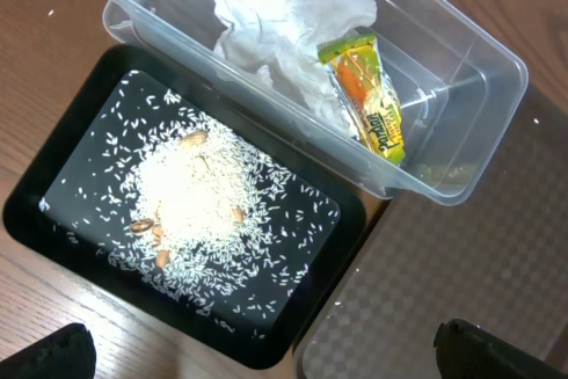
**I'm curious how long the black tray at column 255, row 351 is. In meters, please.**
It measures roughly 0.296 m.

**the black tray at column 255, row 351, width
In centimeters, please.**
21.0 cm, roughly.

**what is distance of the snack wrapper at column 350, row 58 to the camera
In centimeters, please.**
I'd estimate 32.9 cm.

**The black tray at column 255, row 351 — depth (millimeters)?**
Approximately 372 mm.

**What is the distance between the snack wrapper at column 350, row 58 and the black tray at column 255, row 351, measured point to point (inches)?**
11.4 in

